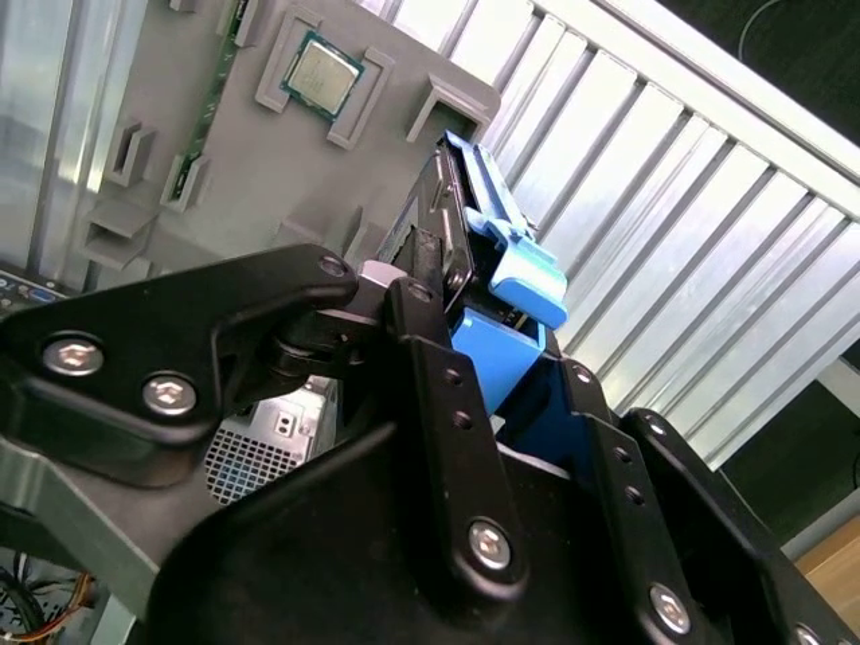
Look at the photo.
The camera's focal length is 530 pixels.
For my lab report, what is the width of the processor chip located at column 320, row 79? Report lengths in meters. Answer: 0.036 meters
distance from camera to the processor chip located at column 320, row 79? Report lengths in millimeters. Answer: 313 millimeters
